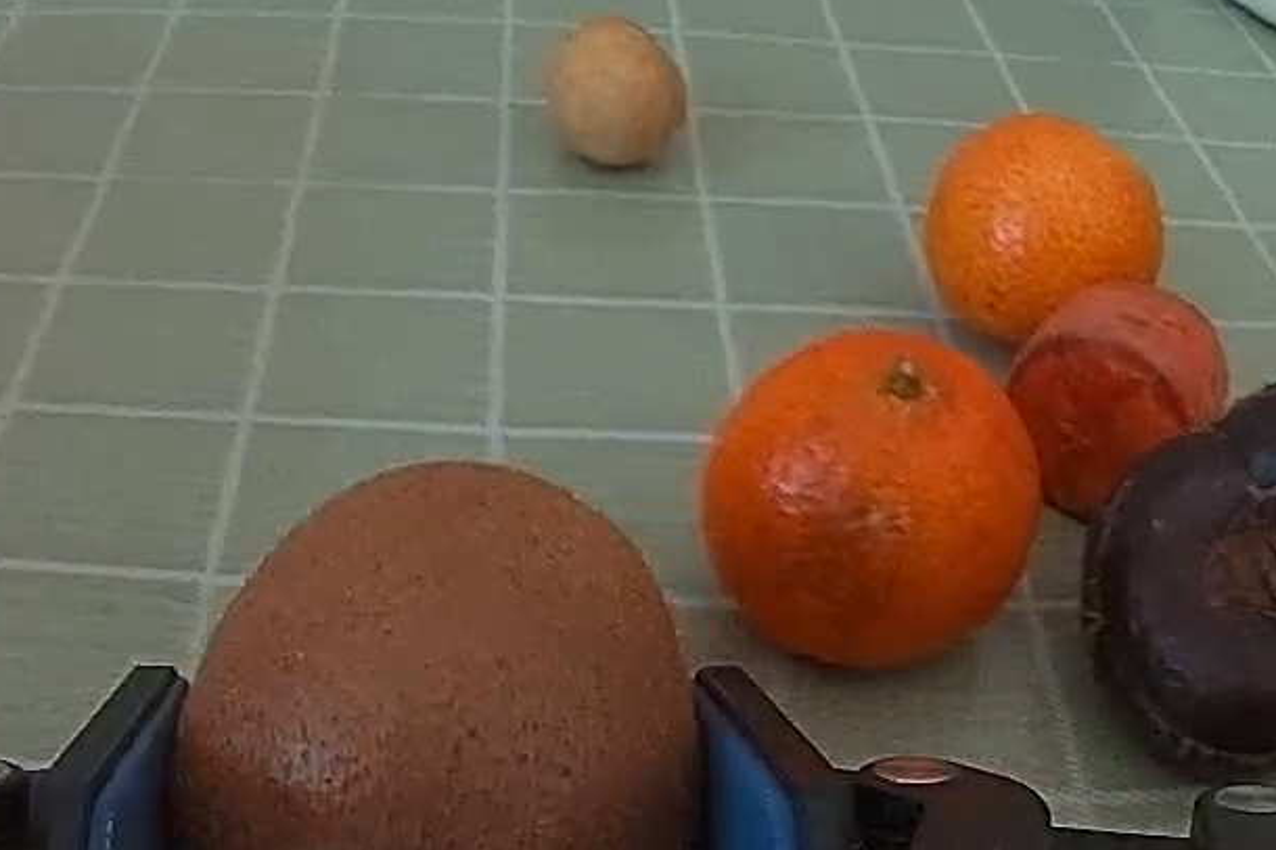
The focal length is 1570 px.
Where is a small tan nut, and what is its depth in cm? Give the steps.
Pixel: (616, 88)
Opposite edges: (614, 15), (614, 170)
Size in the image = 170 - 15 = 155 px
True size ≈ 2.8 cm
Distance = focal length · true size / size in the image = 1570 · 2.8 / 155 = 28.4 cm
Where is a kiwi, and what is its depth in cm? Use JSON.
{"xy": [438, 744], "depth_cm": 11.6}
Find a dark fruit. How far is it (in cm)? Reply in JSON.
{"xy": [1254, 601], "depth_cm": 16.8}
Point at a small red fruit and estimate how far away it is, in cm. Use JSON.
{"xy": [1118, 392], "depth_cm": 19.8}
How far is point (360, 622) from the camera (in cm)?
12.3
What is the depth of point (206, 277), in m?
0.260
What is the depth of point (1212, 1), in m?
0.361
